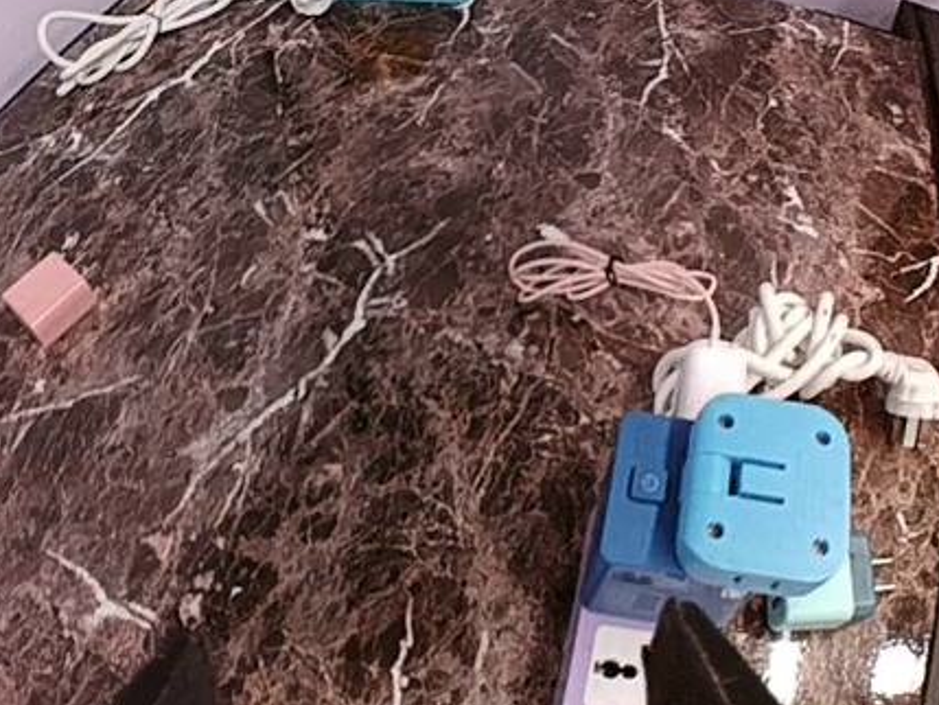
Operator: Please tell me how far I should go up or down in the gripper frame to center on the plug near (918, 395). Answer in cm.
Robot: Down: 8.9 centimeters.
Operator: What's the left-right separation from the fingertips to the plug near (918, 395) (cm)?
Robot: Right: 25.5 centimeters.
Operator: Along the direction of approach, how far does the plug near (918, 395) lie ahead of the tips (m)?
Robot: About 0.189 meters.
